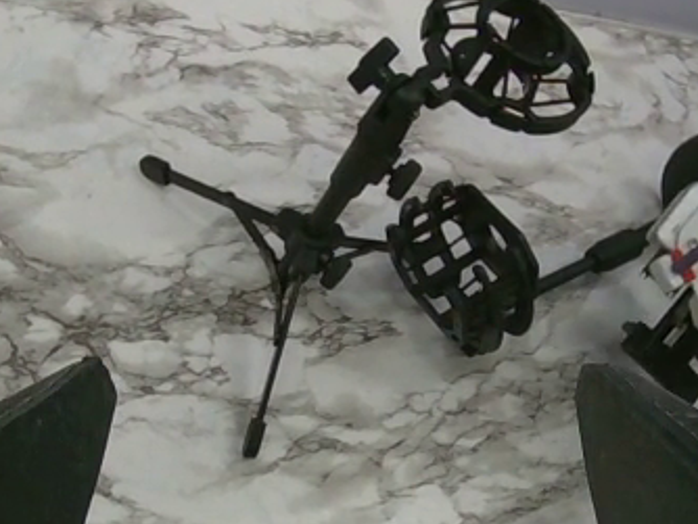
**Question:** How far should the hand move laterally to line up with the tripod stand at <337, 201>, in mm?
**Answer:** 18 mm left

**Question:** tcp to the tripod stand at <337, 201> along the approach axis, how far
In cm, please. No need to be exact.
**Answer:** approx. 23 cm

